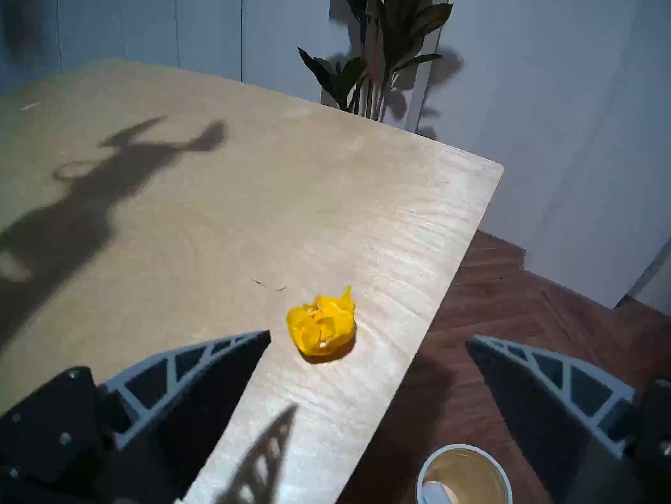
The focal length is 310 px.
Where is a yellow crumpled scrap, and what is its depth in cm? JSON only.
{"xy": [322, 327], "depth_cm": 17.0}
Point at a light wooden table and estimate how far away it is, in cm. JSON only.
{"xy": [229, 221], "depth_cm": 26.4}
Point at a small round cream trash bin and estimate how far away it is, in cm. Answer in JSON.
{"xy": [483, 478], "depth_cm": 62.9}
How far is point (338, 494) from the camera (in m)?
0.127
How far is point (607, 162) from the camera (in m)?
1.130
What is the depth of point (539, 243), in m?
1.437
